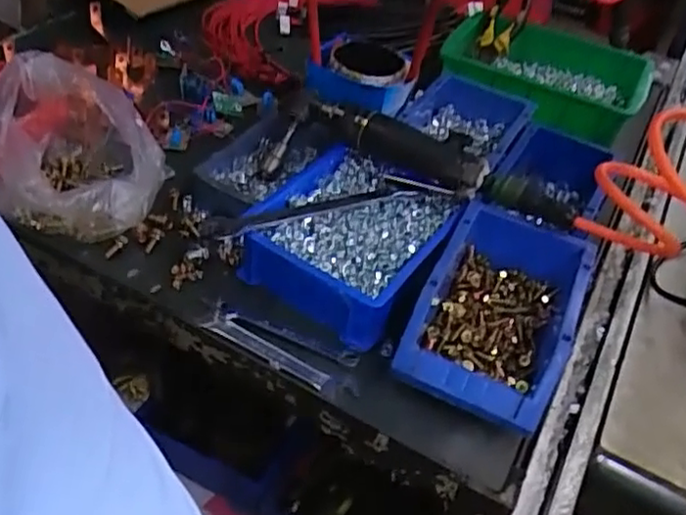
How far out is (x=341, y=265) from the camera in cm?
57.0

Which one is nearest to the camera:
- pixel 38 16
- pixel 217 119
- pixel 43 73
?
pixel 43 73

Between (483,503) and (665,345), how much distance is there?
0.863ft

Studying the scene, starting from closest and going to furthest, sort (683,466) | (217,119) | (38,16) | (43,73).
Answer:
(683,466) → (43,73) → (217,119) → (38,16)

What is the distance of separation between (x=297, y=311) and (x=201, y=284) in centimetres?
8.9

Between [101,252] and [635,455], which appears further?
[101,252]

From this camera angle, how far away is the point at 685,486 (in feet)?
1.709

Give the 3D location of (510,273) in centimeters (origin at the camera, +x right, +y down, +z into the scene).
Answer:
(14.7, 1.4, 60.6)

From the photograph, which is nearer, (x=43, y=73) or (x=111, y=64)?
(x=43, y=73)

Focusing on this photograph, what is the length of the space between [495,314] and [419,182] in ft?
0.446

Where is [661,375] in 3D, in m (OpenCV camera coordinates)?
(0.276, 0.103, 0.605)

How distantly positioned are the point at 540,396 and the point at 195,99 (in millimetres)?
465

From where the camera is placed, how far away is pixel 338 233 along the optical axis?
0.590m

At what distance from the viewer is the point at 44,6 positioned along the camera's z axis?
84.2cm

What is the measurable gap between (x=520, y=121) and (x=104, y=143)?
1.430 feet

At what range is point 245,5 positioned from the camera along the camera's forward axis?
36.18 inches

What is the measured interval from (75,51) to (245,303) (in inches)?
15.26

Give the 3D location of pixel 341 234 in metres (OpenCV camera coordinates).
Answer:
(-0.002, -0.020, 0.591)

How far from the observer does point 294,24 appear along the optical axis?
36.29 inches

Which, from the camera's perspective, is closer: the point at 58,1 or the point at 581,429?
the point at 581,429

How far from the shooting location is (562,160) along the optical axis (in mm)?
709

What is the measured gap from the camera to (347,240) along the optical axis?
0.592 m

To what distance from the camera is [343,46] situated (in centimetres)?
68.7
